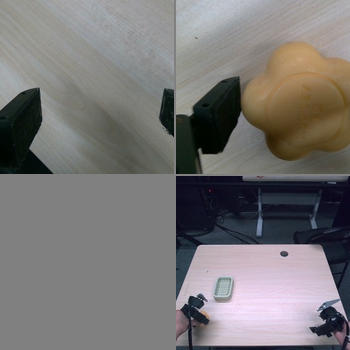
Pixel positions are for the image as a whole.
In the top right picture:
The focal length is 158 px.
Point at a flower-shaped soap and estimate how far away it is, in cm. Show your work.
Position in the image: (303, 109)
Endpoints: (279, 158), (323, 57)
Size in pixels = sqrt((323 - 279)**2 + (158 - 57)**2) = 110 px
Real size ~ 5.4 cm
Depth = focal length * real size / size in pixels = 158 * 5.4 / 110 = 7.8 cm
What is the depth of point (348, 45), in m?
0.104
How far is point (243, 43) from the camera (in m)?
0.103
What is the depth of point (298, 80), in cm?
6.8
